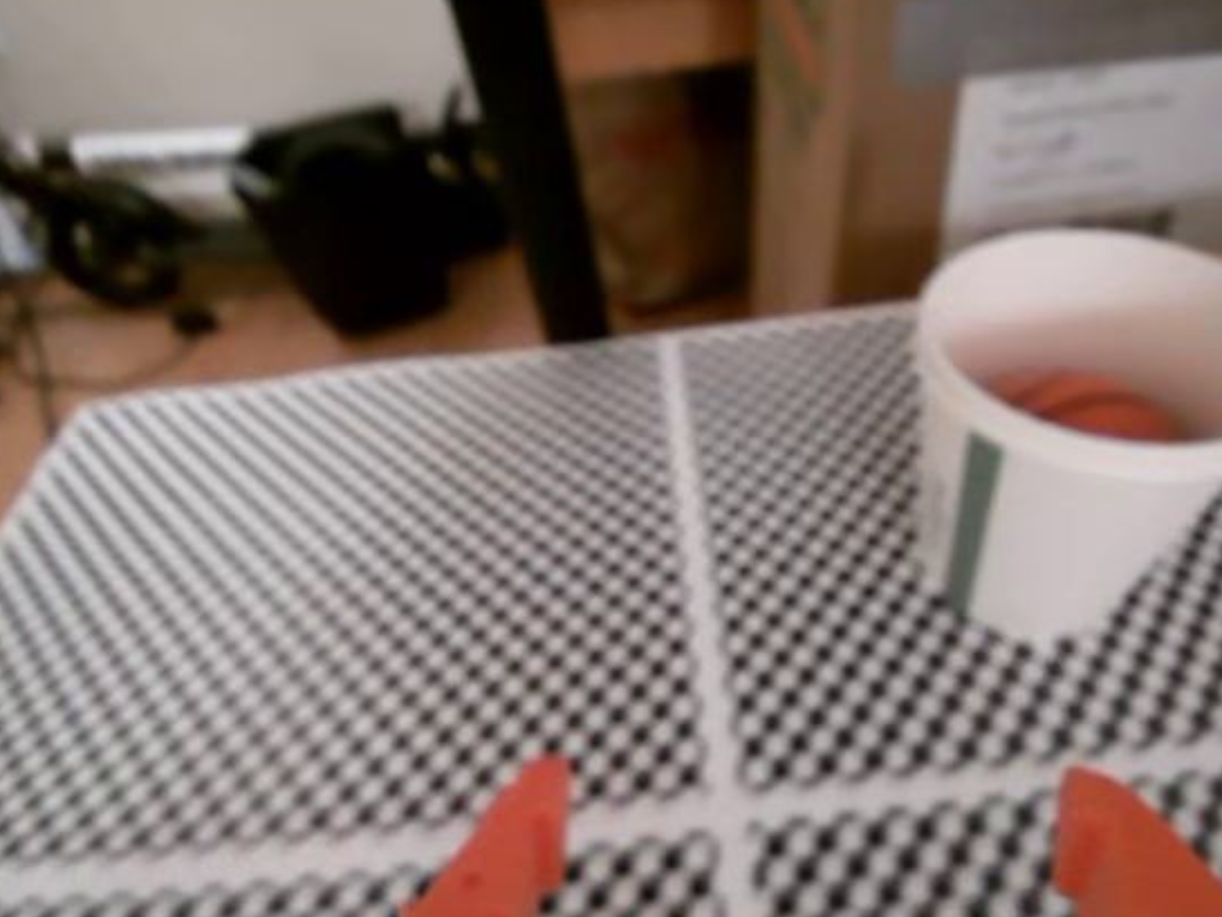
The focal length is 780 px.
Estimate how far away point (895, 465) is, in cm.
28.3
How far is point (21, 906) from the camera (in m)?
0.202
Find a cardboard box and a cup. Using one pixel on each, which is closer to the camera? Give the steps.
Cardboard box: at (1070, 45), depth ≈ 40.2 cm
Cup: at (1070, 514), depth ≈ 20.0 cm
Comparison: 20.0 < 40.2
Answer: cup
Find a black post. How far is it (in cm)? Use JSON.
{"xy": [512, 113], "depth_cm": 29.9}
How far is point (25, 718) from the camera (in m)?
0.239
